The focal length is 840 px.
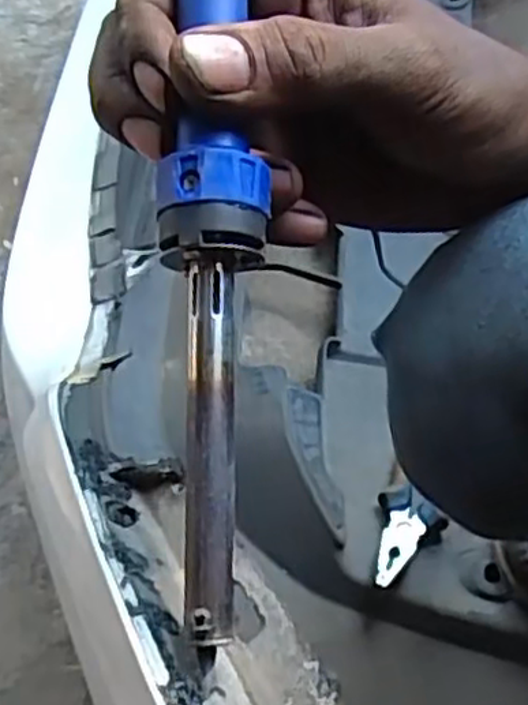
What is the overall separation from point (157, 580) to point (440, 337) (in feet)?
0.346

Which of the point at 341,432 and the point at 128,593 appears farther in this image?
the point at 341,432

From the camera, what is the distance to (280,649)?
0.198 m

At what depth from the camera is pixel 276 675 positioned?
194 millimetres

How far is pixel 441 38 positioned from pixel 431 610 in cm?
47.4

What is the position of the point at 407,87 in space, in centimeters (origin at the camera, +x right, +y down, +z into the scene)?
(3.8, -7.0, 21.2)

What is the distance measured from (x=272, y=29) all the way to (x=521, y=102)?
0.082 metres

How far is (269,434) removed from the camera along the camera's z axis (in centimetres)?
61.5

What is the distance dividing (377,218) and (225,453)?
0.117 meters

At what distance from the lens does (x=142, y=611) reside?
202 mm

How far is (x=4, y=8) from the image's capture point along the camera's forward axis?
0.989 metres

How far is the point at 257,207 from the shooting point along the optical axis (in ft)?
0.652

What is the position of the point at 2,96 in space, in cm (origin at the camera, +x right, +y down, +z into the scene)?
(-28.5, -28.3, 91.5)

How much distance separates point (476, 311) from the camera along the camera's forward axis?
0.243 m

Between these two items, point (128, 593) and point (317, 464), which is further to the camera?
point (317, 464)

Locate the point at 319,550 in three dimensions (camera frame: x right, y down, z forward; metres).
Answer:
(0.042, 0.138, 0.609)

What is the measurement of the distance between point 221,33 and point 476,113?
0.076 meters

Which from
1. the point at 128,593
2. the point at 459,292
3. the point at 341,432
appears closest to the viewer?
the point at 128,593

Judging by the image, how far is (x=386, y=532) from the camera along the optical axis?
0.612m

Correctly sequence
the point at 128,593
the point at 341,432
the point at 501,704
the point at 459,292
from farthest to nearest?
the point at 341,432
the point at 501,704
the point at 459,292
the point at 128,593

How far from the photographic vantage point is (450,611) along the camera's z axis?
0.606 metres

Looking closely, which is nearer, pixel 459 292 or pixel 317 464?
pixel 459 292

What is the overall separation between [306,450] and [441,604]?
0.472 feet
